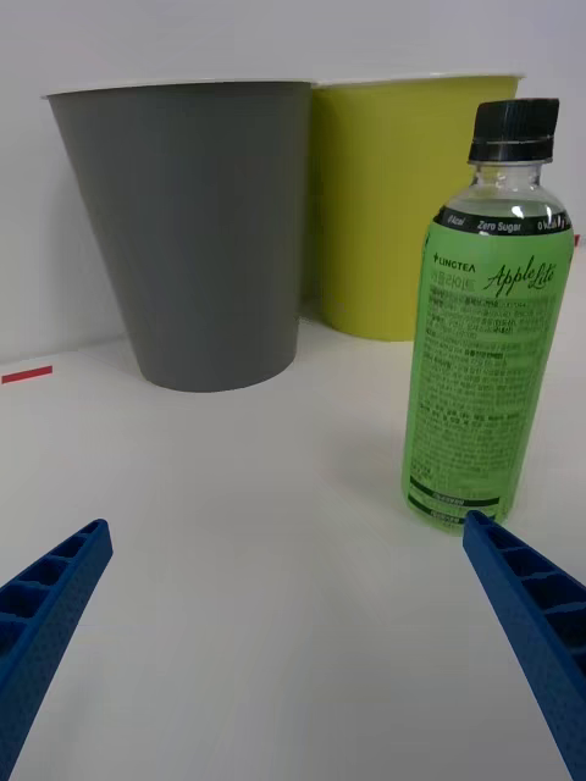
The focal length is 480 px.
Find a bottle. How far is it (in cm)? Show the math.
Pixel: (487, 342)
Endpoints: (435, 521), (534, 99)
Size in the image = sqrt((534 - 435)**2 + (521 - 99)**2) = 433 px
Real size ~ 19.8 cm
Distance from the camera = focal length * real size / size in the image = 480 * 19.8 / 433 = 21.9 cm
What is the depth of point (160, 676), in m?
0.20
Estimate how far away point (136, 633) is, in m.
0.22
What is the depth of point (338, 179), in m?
0.43
